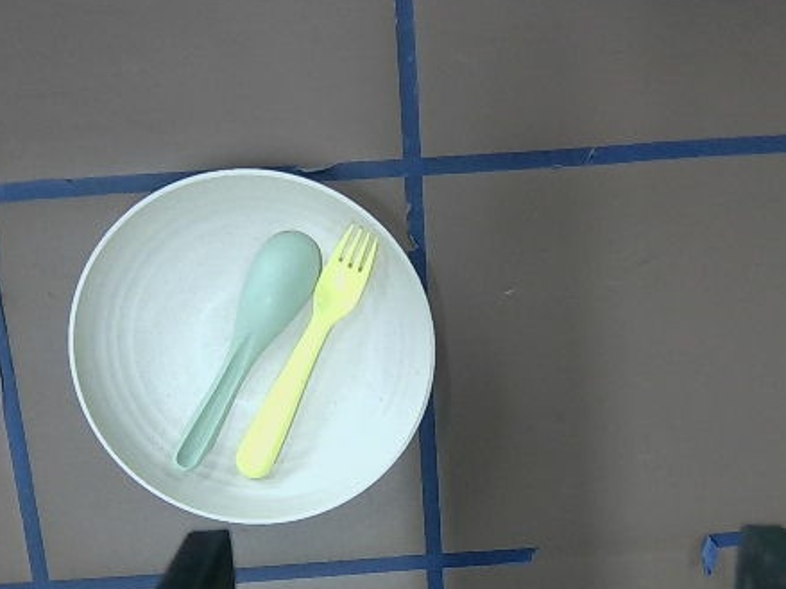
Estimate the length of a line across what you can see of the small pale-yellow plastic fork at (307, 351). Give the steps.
Actual size ≈ 15.9 cm
Edge pixels: (245, 476), (368, 231)
Size in the image = √((368 − 245)² + (476 − 231)²) = 274 px
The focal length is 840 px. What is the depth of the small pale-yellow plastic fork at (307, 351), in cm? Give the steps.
Distance = focal length × actual size / size in the image = 840 × 15.9 / 274 = 48.7 cm
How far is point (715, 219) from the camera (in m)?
0.476
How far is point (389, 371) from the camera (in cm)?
48.6
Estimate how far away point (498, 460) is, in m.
0.505
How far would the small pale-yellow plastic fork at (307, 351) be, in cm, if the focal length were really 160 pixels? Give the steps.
Distance = focal length × actual size / size in the image = 160 × 15.9 / 274 = 9.3 cm
